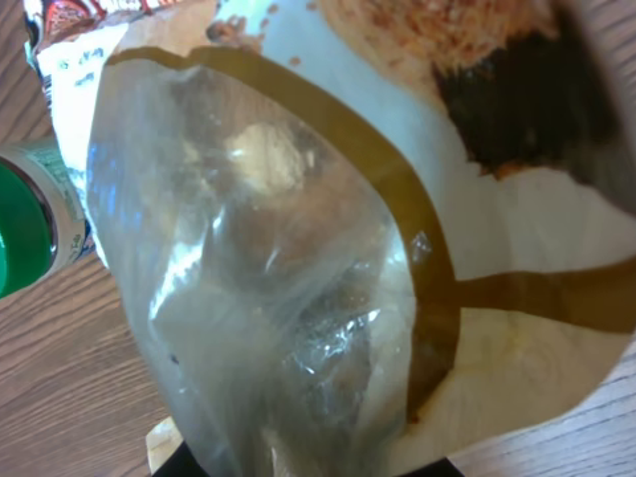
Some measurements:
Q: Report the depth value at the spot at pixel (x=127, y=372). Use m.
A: The depth is 0.304m.
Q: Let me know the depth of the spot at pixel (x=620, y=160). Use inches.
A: Maybe 7.2in.
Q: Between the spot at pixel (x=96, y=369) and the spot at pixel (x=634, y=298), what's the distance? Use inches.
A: Close to 13.2in.
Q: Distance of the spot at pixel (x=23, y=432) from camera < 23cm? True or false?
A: False
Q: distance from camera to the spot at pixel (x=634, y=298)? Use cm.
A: 20.1cm from the camera.
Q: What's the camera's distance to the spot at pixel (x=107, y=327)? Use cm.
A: 29.3cm.
